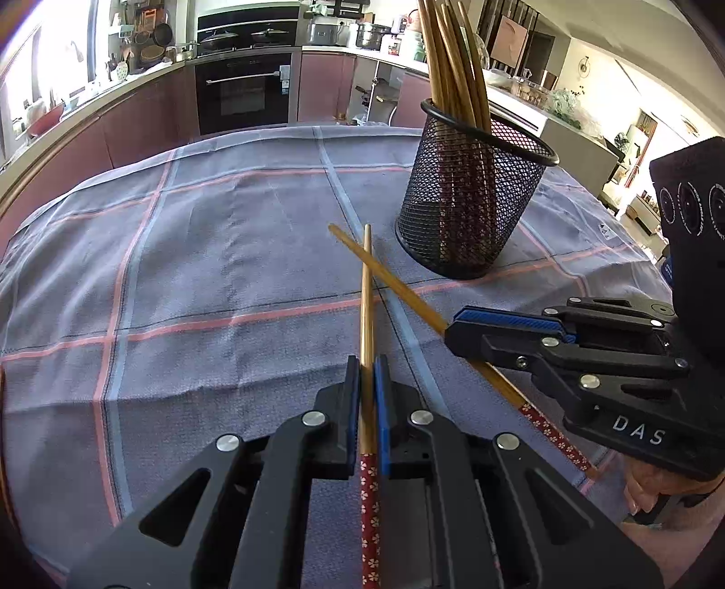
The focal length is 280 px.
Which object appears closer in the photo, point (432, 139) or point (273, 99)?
point (432, 139)

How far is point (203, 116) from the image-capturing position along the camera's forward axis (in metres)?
1.633

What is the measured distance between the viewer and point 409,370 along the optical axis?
136 mm

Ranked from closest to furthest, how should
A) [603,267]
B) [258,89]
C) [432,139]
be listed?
1. [432,139]
2. [603,267]
3. [258,89]

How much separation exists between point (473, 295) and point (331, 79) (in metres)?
2.406

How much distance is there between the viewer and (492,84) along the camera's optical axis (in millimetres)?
779

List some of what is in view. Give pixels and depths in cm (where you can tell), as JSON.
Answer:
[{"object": "checked cloth", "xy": [190, 281], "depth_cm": 14.7}, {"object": "black mesh holder", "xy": [471, 204]}]

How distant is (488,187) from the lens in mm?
133

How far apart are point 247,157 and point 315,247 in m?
0.149

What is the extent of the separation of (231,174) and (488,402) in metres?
0.269

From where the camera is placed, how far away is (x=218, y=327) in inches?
5.23

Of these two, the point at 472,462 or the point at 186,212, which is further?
the point at 186,212

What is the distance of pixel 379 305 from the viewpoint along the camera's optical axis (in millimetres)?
159

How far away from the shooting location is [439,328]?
5.50 inches

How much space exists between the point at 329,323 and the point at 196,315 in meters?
0.076

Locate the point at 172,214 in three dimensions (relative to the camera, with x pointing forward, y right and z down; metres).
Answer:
(0.179, -0.155, -0.063)

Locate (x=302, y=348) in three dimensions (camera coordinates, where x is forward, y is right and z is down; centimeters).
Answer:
(13.6, -3.2, 2.8)

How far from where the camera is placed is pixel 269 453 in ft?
0.211
